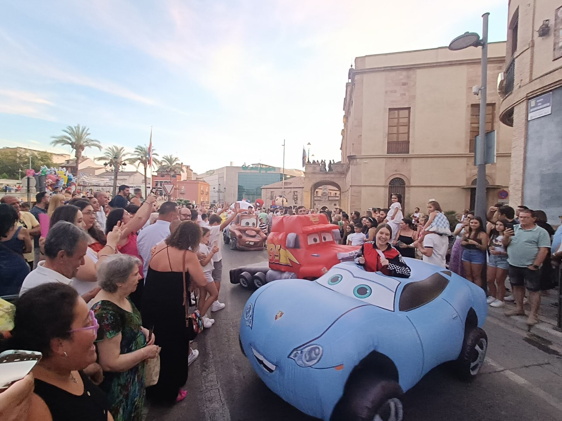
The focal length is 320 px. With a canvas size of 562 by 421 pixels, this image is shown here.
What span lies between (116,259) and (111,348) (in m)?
0.58

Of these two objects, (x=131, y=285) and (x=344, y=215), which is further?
(x=344, y=215)

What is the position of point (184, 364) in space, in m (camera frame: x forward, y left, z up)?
(3.14, 0.96, -1.53)

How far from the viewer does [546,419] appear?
296 centimetres

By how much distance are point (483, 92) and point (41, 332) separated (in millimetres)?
10691

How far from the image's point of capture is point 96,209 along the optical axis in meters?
6.23

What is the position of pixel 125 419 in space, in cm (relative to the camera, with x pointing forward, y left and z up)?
(206, 101, -136)

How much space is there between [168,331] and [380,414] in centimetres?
198

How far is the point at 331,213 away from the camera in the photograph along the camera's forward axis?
17.9 meters

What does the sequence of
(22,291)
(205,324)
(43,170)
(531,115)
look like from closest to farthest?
1. (22,291)
2. (205,324)
3. (531,115)
4. (43,170)

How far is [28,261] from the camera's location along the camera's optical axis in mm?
5297

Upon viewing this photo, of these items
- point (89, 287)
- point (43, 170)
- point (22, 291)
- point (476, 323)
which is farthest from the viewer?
point (43, 170)

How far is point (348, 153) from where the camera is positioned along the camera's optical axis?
26.9 metres

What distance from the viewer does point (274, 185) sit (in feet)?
217

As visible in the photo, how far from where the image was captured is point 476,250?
6602mm

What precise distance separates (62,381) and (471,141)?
83.7 ft

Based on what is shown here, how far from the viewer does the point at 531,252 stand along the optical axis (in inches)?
215

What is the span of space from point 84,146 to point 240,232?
3435 centimetres

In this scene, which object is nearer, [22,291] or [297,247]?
[22,291]

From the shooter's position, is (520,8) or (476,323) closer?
(476,323)

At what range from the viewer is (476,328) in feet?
11.8

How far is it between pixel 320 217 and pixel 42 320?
6367 millimetres

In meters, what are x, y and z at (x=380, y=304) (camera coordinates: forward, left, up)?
(3.05, -0.96, -0.91)
